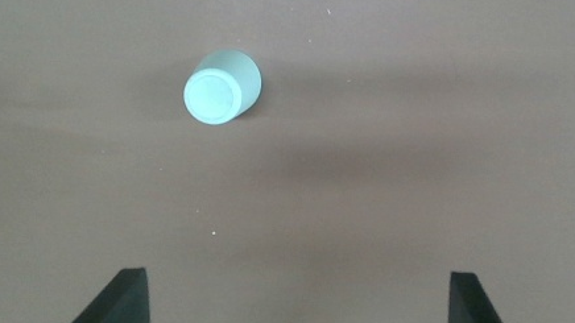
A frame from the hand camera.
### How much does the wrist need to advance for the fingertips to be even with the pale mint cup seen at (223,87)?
33.2cm

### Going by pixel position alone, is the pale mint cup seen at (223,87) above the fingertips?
yep

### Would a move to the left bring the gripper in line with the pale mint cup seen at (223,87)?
yep

